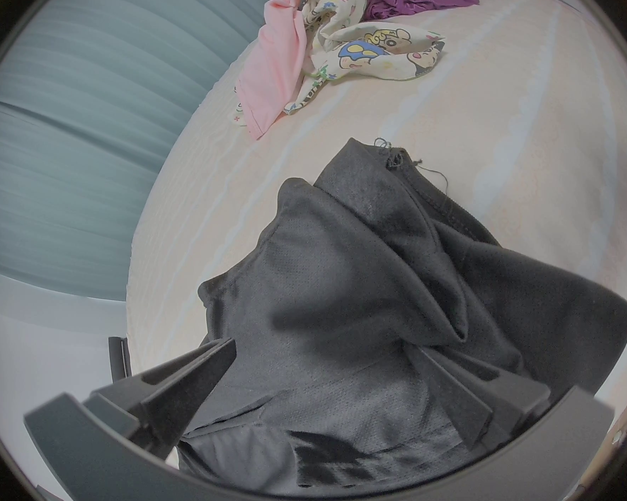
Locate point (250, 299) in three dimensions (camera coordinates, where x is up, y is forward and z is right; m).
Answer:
(-0.034, 0.119, -0.043)

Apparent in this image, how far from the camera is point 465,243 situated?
0.07 m

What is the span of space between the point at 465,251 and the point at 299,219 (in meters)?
0.09

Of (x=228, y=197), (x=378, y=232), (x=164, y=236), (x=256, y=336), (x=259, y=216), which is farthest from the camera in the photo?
(x=164, y=236)

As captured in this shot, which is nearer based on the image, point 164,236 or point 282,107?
point 282,107

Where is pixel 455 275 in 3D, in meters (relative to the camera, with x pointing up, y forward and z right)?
(-0.011, 0.068, 0.063)

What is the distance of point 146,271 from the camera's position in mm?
444

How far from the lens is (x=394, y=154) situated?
9.8cm

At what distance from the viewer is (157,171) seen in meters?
1.05

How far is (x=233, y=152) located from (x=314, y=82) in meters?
0.15

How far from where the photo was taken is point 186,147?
1.563ft

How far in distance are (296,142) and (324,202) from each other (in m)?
0.10

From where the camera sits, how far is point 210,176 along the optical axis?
10.41 inches

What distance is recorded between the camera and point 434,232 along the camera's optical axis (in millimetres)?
76

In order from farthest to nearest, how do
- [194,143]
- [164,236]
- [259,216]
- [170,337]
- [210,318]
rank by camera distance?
1. [194,143]
2. [164,236]
3. [170,337]
4. [259,216]
5. [210,318]

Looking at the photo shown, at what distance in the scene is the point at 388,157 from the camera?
99mm

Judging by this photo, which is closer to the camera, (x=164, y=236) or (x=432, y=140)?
(x=432, y=140)

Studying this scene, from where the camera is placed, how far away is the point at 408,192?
0.284 feet

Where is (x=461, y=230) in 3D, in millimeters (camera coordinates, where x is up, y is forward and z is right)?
(10, 75, 73)

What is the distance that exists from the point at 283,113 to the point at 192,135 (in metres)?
0.54

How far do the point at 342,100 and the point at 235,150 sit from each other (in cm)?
16.5

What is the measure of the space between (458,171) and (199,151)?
19.13 inches

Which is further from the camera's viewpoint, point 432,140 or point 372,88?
point 372,88
